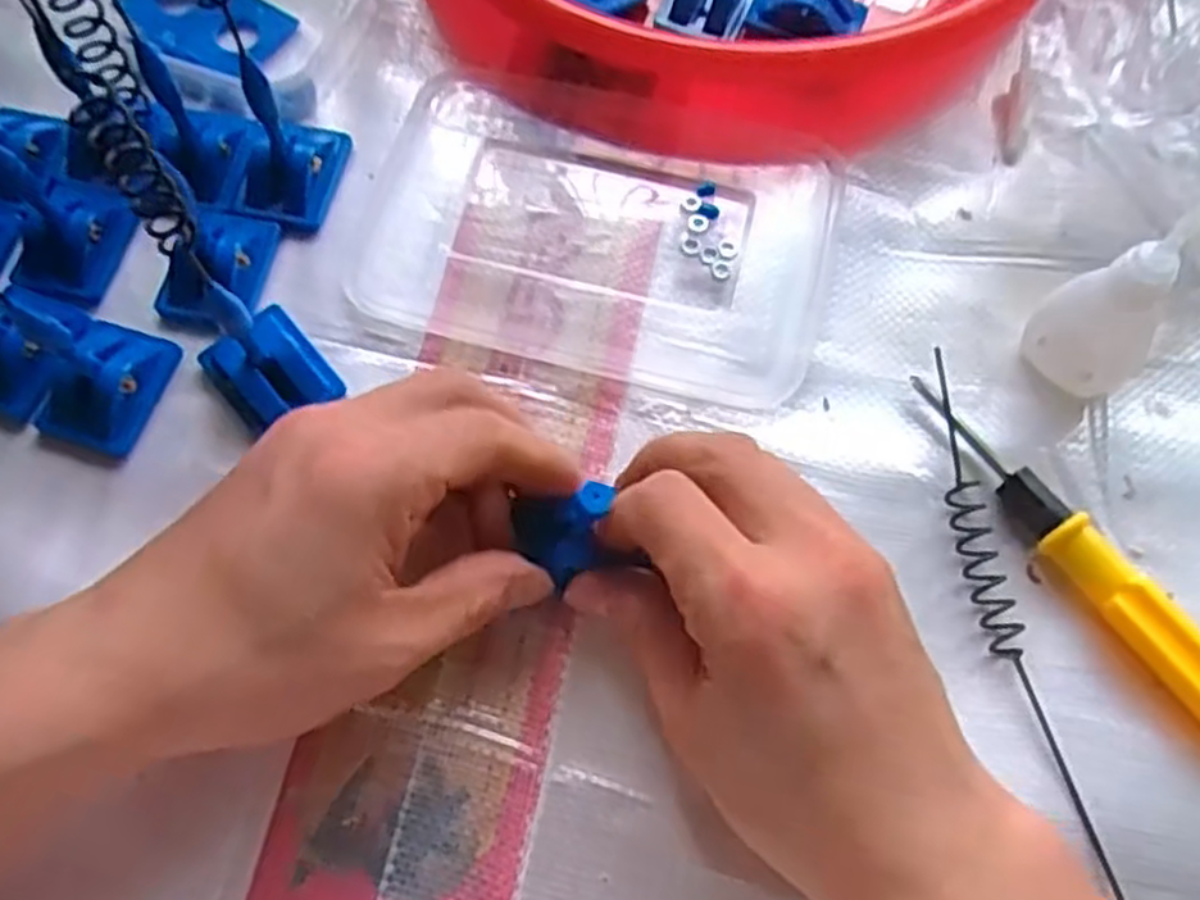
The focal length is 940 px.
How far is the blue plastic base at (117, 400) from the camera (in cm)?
32.1
